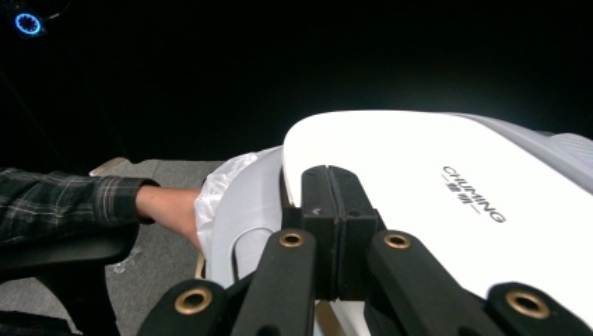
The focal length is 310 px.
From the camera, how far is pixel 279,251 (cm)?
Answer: 6.8
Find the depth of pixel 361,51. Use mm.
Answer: 1026
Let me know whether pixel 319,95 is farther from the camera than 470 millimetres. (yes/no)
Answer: yes
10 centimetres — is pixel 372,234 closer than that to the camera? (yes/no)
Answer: yes
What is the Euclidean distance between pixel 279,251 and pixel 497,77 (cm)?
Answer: 129.7
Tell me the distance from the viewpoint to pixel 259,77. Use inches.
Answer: 42.8
